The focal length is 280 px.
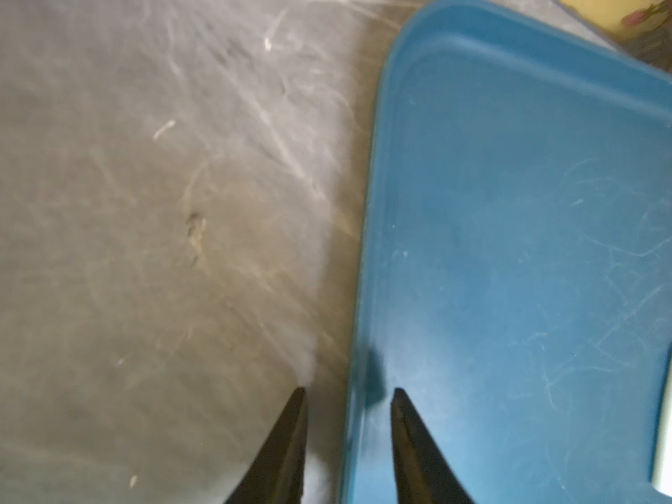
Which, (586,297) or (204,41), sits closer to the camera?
(204,41)

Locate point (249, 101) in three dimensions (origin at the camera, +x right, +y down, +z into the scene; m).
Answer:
(-0.027, -0.044, 0.087)

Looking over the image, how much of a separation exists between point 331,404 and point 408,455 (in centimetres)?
3.8

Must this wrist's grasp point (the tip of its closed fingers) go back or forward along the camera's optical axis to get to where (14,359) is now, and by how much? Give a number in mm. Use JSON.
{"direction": "back", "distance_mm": 18}

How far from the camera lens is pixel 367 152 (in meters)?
0.10

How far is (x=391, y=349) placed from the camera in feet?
0.34

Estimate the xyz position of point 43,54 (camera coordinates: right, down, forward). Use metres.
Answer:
(-0.076, -0.048, 0.074)

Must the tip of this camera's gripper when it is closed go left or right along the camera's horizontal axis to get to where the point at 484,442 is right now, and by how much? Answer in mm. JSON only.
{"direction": "right", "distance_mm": 59}

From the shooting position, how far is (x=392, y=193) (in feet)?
0.33

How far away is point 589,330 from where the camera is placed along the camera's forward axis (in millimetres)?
126

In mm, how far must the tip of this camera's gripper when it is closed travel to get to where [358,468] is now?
27

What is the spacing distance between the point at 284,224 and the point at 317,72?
4.8 centimetres

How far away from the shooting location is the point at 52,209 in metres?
0.08

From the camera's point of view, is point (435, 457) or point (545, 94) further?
point (545, 94)

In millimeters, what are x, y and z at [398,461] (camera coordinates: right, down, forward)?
(18, 57, 83)

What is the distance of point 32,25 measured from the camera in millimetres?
73

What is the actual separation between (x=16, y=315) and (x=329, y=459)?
10.2cm

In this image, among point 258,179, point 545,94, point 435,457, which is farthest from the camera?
point 545,94

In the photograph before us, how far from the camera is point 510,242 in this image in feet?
0.37

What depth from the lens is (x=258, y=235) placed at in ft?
0.30

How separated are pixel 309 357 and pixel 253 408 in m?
0.02

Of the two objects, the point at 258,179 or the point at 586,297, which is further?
the point at 586,297

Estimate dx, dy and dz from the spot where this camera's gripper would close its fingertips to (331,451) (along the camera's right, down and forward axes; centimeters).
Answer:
(-0.5, 2.0, 0.7)

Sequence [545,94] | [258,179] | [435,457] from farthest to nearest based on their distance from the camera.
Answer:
[545,94] > [258,179] > [435,457]

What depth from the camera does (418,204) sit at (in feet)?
0.34

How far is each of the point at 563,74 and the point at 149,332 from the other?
18.1 cm

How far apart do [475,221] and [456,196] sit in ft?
0.04
